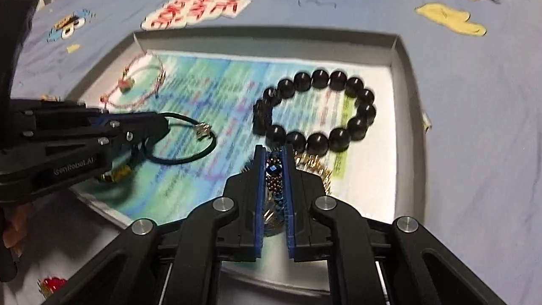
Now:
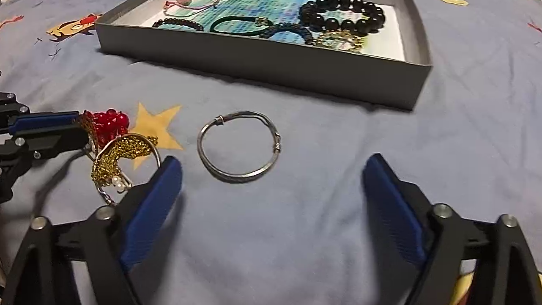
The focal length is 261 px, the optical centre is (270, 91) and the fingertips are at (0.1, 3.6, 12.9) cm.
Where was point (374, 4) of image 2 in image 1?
[361, 79]
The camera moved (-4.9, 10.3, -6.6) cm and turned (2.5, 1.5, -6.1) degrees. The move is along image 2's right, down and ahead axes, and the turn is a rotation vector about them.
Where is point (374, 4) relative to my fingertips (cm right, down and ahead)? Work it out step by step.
In image 1: (361, 79)
Lens distortion: too large to triangulate
Depth by eye ≈ 26.1 cm
Right of the camera ≈ 11.4 cm
Down from the camera ≈ -9.6 cm
Offset = (right, down, depth) - fingertips = (11.4, -9.6, 26.1) - (0.1, 3.6, 12.9) = (11.3, -13.2, 13.2) cm
Between the fingers? no
